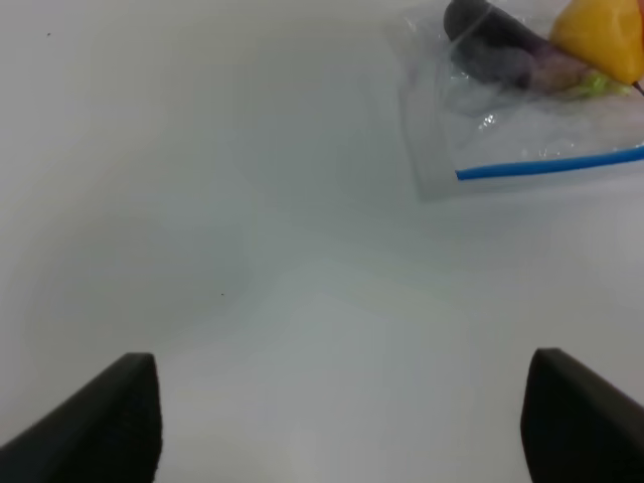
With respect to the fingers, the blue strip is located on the right.
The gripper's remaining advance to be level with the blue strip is 339 mm.
